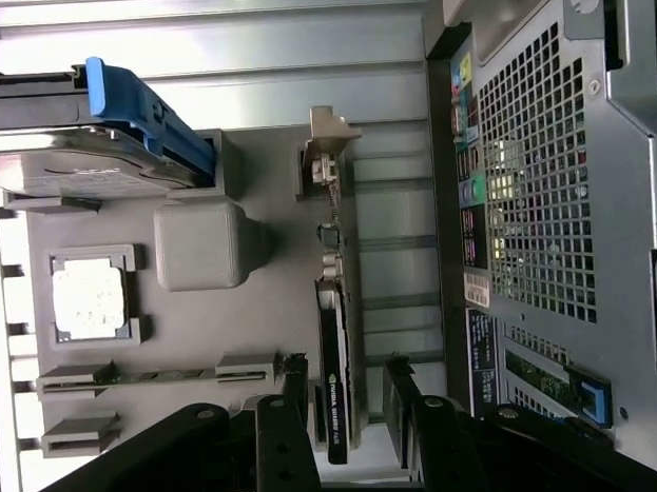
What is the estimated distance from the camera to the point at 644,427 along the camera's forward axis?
124 mm

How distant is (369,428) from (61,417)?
20.8cm

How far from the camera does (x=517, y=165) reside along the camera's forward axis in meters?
0.191

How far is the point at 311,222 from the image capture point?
0.277 metres

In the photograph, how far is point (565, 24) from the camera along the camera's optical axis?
130 mm

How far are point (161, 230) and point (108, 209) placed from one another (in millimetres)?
162

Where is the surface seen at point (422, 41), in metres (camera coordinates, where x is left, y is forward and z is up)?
(-0.063, 0.280, 0.138)

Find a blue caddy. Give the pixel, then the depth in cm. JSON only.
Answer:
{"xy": [145, 118], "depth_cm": 13.3}

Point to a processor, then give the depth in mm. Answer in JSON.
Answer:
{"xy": [89, 295], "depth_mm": 257}

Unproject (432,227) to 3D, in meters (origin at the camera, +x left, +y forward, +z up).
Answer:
(-0.071, 0.283, 0.013)

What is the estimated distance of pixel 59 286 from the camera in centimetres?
25.6

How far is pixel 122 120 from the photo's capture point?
0.125 m

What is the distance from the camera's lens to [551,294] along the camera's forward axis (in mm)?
172

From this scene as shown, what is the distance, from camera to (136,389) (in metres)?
0.272

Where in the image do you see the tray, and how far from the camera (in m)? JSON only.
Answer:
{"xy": [198, 337], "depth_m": 0.274}

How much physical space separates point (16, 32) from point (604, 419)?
1.288 ft

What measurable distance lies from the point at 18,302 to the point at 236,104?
0.664 feet

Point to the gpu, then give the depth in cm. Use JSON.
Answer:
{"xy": [335, 371], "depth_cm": 20.3}

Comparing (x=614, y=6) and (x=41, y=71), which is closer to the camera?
(x=614, y=6)

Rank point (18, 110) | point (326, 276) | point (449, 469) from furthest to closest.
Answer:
1. point (326, 276)
2. point (18, 110)
3. point (449, 469)

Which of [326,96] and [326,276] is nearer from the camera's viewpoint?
[326,276]
